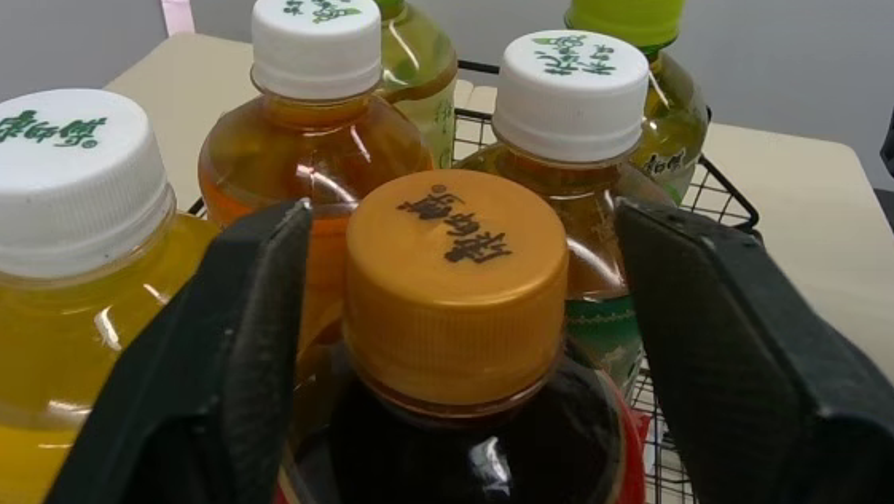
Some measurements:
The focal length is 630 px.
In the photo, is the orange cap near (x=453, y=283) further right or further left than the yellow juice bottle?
Right
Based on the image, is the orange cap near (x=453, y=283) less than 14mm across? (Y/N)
N
